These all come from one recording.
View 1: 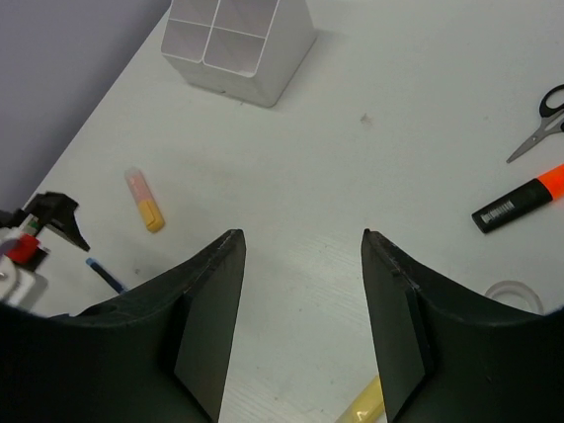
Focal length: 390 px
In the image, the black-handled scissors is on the right.
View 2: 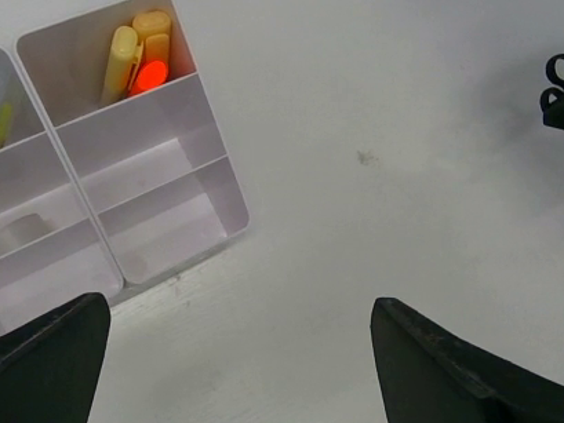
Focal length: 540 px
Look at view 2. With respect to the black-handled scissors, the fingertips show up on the left side of the frame.
